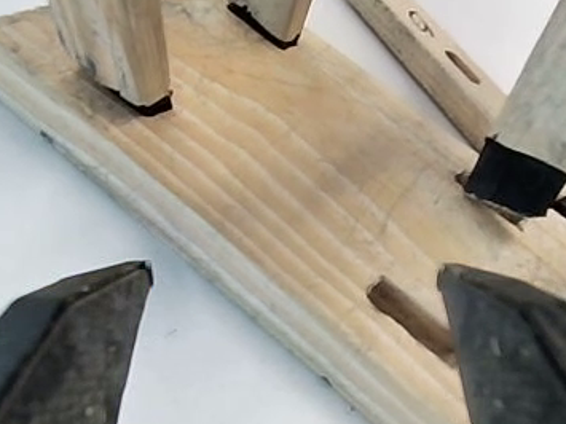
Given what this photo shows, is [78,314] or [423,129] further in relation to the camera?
[423,129]

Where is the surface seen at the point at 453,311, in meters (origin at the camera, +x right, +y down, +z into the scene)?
(0.032, 0.019, 0.090)

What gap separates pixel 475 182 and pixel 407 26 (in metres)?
0.157

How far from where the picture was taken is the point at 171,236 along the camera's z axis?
172 millimetres

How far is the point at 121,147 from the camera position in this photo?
165 millimetres

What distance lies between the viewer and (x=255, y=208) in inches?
6.59

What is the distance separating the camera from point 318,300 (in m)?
0.151

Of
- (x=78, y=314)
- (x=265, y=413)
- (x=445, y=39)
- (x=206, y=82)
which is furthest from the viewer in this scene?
(x=445, y=39)

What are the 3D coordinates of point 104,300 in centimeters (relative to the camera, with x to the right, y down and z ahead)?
(-2.9, 1.5, 7.9)

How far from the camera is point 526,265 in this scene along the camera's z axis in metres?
0.197

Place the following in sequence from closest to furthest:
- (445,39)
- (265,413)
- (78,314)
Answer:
(78,314) → (265,413) → (445,39)

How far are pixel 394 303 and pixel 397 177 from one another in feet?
0.211

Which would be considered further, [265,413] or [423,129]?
[423,129]

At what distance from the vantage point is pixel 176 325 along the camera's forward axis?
0.528ft

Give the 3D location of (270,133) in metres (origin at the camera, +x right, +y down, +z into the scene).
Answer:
(-0.005, -0.032, 0.196)

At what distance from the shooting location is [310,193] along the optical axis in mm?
181

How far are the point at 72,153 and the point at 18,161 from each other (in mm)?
20

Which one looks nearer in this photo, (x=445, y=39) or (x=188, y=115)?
(x=188, y=115)

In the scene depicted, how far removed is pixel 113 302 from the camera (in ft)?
0.271

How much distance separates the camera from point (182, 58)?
0.207 meters

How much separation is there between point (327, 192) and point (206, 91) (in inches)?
2.57

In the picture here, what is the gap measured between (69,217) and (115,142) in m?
0.033

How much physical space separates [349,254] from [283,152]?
5.1cm
